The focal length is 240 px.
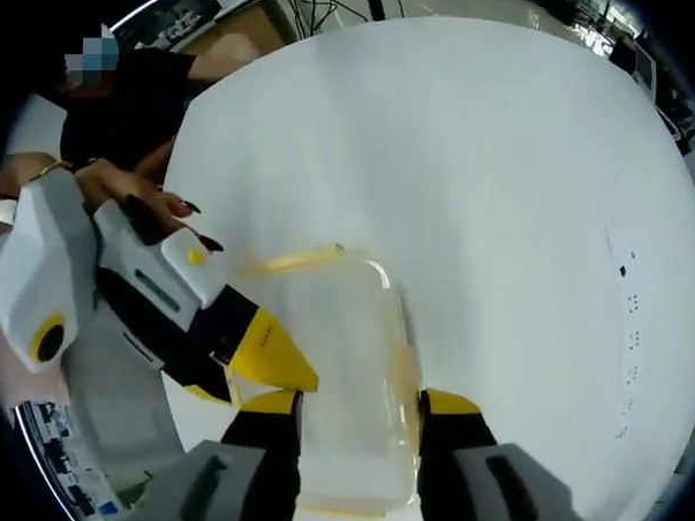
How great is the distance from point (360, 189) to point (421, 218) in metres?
0.060

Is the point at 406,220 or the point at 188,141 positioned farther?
the point at 188,141

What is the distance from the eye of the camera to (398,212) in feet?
0.656

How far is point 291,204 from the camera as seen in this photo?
0.746ft

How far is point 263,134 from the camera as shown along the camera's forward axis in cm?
26.1

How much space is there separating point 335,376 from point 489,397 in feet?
0.433

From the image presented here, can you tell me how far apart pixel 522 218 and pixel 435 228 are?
0.084 m

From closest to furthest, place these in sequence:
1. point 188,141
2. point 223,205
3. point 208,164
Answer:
point 223,205 < point 208,164 < point 188,141

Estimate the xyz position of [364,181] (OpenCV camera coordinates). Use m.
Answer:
(0.015, -0.072, 0.212)

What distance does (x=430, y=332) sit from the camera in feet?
0.575

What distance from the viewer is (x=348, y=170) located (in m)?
0.219

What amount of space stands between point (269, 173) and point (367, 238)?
13.3 cm

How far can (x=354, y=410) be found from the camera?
0.177m

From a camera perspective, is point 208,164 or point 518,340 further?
point 208,164

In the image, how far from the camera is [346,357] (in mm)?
187

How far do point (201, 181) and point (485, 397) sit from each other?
40.3cm

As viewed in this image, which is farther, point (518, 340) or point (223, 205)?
point (223, 205)

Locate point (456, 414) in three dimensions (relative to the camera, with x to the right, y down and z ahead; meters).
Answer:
(0.041, 0.058, 0.071)

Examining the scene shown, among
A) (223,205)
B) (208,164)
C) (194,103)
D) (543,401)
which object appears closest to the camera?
(543,401)

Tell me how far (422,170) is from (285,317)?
0.594 feet

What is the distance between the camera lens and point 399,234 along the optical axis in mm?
196

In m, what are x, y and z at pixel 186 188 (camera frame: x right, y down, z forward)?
(-0.233, -0.107, 0.284)

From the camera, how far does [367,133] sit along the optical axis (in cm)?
22.3
